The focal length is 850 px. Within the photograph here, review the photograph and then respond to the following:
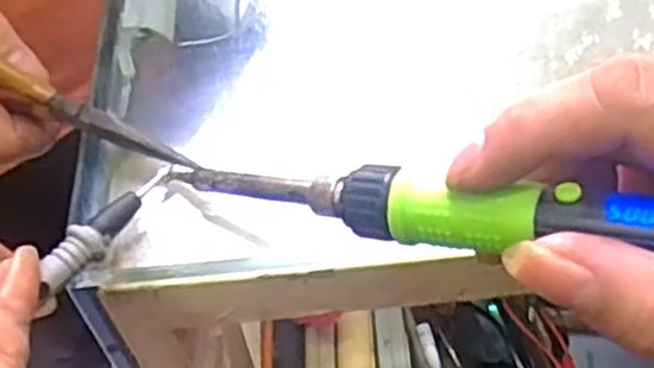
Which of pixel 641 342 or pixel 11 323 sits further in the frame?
pixel 11 323

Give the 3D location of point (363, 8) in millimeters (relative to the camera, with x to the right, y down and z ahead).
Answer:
(23, -113, 541)

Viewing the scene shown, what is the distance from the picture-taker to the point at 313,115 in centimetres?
51.7

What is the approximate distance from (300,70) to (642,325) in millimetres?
376

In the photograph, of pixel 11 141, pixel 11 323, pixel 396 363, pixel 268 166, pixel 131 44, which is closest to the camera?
pixel 11 323

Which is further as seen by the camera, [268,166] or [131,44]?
[268,166]

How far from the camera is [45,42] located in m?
0.390

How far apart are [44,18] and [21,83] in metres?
0.106

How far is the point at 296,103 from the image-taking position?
0.526 metres

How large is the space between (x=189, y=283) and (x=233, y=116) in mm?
251

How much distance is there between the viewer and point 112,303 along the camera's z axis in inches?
11.27

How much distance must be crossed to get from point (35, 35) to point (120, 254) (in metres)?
0.154

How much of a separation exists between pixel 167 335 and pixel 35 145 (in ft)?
0.279

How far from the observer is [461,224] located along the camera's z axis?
0.218m

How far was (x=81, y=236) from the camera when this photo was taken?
0.261m

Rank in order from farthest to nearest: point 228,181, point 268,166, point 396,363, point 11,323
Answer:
point 396,363 > point 268,166 > point 228,181 > point 11,323

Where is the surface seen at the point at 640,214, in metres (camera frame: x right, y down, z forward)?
(0.075, 0.007, 0.201)

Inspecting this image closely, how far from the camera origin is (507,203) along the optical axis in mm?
213

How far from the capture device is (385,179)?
23.1 cm

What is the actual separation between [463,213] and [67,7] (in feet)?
0.827

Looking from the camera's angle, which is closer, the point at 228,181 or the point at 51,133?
the point at 228,181

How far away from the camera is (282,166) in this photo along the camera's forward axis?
50.2 cm

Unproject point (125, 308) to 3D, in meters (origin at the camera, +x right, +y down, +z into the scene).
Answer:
(-0.068, 0.042, 0.289)
